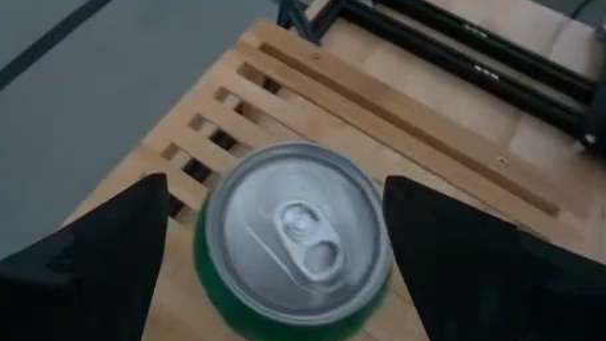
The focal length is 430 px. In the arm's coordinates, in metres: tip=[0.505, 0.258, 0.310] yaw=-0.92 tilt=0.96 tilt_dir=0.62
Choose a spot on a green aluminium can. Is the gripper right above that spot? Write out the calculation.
Green aluminium can: at (293, 252)
Where the gripper would land: (280, 228)
Gap right in the image ≈ 0.003 m
Gap up in the image ≈ -0.007 m
Image right, in the arm's axes = (cos(yaw), sin(yaw)) = (cos(-0.92), sin(-0.92)) = (0.606, -0.796)
Image up, in the arm's axes = (-sin(yaw), cos(yaw)) = (0.796, 0.606)
Move = gap right × image right + gap up × image up = 0.003 × (0.606, -0.796) + (-0.007) × (0.796, 0.606) = (-0.004, -0.007) m
Target = tip + move = (0.505, 0.258) + (-0.004, -0.007) = (0.501, 0.251) m
Length of the move = √((-0.004)² + (-0.007)²) = 0.008 m
Lined up (within 0.02 m)? 0.008 < 0.02, so yes
